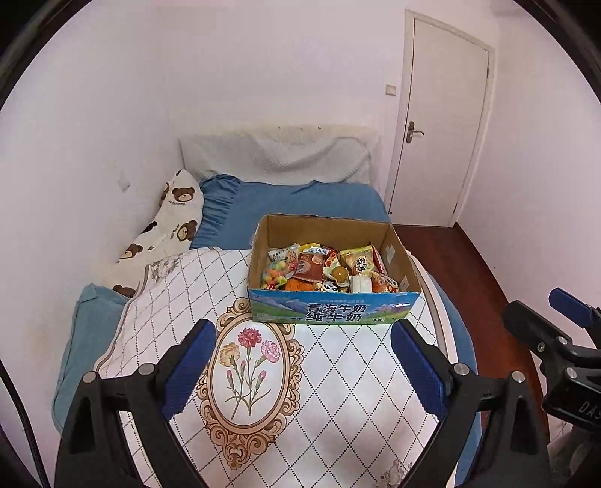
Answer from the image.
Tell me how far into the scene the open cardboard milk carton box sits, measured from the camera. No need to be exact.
Roughly 43 cm.
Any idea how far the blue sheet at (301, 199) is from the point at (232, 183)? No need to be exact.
Roughly 54 cm.
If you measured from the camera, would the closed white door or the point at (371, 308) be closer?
The point at (371, 308).
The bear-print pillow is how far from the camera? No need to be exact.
Roughly 119 cm.
